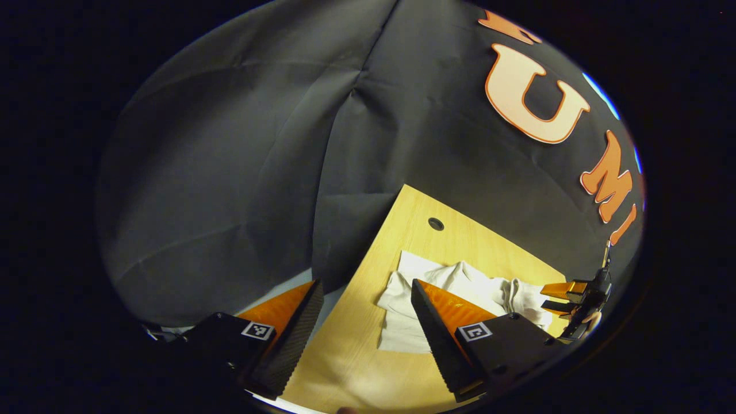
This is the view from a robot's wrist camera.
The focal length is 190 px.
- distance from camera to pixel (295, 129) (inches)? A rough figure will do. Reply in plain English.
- Somewhere near 5 in.
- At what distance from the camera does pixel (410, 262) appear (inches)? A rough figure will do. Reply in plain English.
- I'd say 6 in.
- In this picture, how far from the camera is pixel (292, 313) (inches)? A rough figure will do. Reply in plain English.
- It's roughly 3 in from the lens.
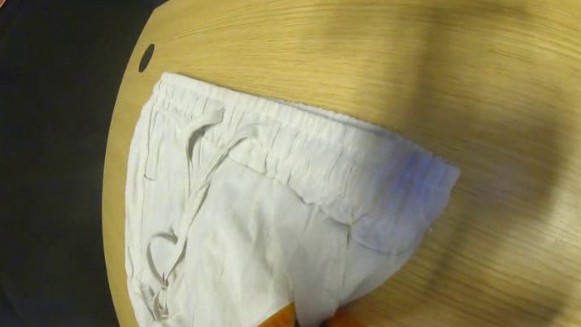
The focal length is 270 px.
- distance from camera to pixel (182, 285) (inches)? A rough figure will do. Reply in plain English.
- Somewhere near 8 in.
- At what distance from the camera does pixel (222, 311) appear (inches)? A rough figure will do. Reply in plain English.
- I'd say 6 in.
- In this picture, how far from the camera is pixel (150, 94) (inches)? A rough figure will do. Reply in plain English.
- It's roughly 12 in from the lens.
